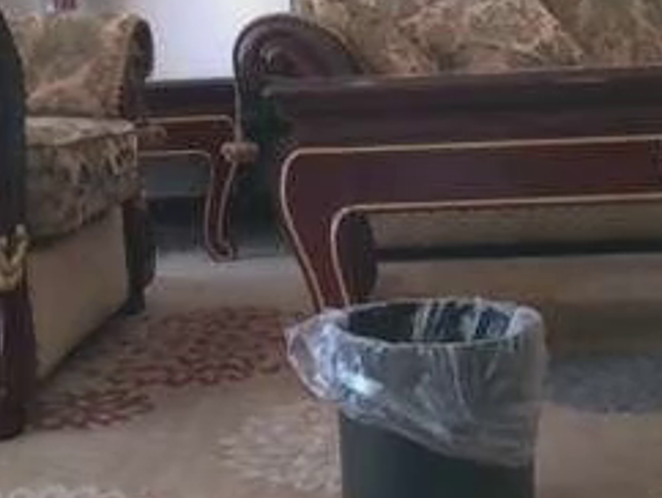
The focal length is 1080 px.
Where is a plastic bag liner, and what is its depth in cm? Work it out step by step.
Position in the image: (447, 376)
Endpoints: (291, 352), (543, 390)
Size in the image = sqrt((543 - 291)^2 + (390 - 352)^2) = 255 px
True size ≈ 27.5 cm
Depth = focal length * true size / size in the image = 1080 * 27.5 / 255 = 116.5 cm
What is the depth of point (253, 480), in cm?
145.1
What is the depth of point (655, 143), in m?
1.68
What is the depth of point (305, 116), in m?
1.66
